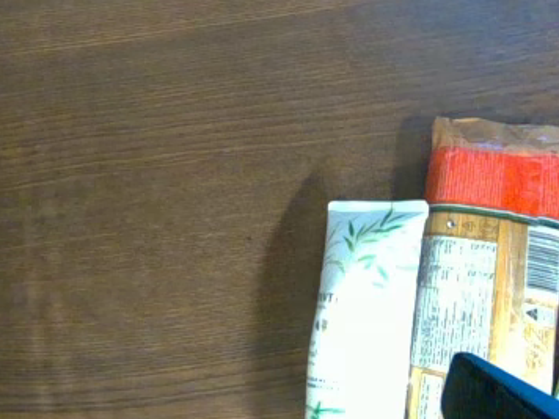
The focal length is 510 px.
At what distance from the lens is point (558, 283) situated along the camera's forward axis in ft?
1.08

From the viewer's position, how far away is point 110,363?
33.7 centimetres

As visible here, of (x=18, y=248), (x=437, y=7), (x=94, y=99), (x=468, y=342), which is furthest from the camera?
(x=437, y=7)

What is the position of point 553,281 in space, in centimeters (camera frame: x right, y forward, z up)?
(15.9, 32.9, -4.3)

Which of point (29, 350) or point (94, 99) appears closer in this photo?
point (29, 350)

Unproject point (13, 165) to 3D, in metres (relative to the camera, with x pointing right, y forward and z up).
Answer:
(-0.203, 0.364, 0.034)

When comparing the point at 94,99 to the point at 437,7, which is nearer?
the point at 94,99

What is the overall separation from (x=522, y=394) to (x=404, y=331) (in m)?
0.24

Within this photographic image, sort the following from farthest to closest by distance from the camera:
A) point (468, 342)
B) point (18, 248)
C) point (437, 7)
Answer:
point (437, 7), point (18, 248), point (468, 342)

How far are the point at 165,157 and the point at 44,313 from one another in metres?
0.14

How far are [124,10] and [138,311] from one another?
0.784 feet

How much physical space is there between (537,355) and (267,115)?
0.746ft

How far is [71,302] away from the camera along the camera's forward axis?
34.5 centimetres

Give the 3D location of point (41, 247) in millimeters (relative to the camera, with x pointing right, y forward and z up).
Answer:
(-174, 352, -28)

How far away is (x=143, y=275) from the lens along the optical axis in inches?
13.83

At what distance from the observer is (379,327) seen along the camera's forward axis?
0.31 meters

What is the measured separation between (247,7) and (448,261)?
0.784 feet

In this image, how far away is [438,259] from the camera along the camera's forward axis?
329 mm

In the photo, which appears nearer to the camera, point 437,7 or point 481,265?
point 481,265

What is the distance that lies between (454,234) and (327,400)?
12.7 cm

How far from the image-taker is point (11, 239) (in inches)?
13.84

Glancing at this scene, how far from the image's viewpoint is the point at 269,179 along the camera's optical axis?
37.1cm

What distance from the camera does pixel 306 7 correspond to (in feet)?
1.31
